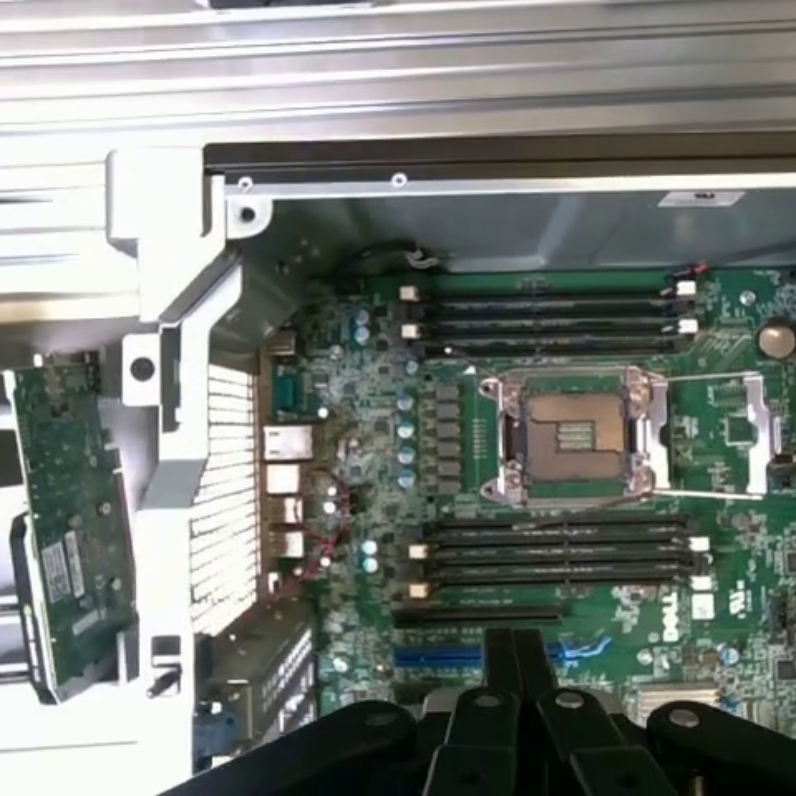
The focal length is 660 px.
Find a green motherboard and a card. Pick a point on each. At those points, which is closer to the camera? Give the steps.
Green motherboard: at (762, 563), depth ≈ 35.6 cm
Card: at (67, 514), depth ≈ 30.7 cm
Compare the depths: 30.7 < 35.6
Answer: card
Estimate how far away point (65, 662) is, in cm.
30.1
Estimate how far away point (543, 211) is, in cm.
25.6
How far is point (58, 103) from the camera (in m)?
0.385
